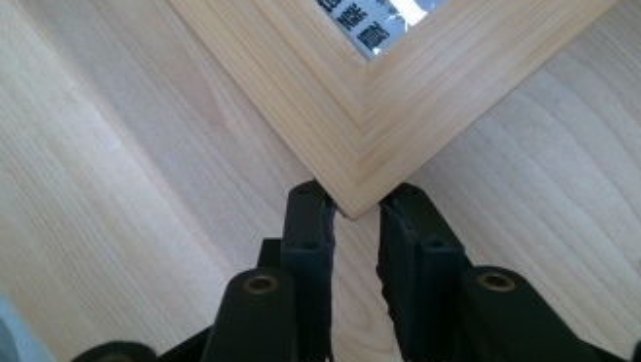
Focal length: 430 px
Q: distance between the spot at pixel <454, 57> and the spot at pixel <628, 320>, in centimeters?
They're about 15.2 cm apart.
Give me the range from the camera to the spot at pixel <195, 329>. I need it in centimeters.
Estimated at 17.9 cm.
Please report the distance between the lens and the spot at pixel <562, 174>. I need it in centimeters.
I'd say 17.8 cm.
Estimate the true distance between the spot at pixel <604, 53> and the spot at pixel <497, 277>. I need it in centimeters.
Estimated: 15.9 cm.
